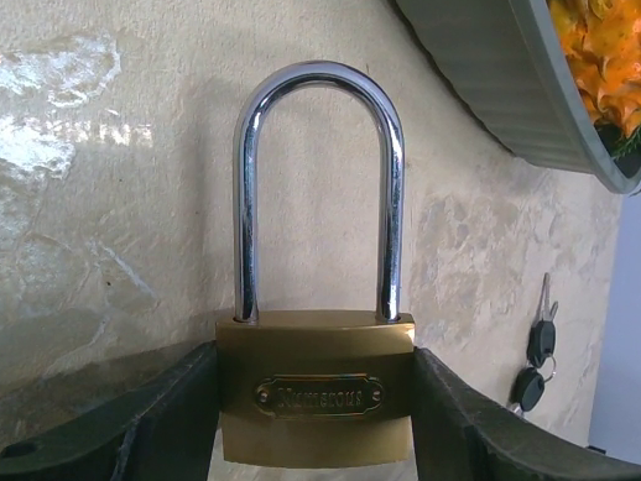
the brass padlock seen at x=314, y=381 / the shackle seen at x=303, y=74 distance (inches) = 3.3
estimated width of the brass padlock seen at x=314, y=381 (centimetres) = 4.6
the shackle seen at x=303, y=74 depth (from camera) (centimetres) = 12.4
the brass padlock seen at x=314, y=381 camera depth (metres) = 0.137
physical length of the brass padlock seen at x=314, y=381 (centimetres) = 11.3
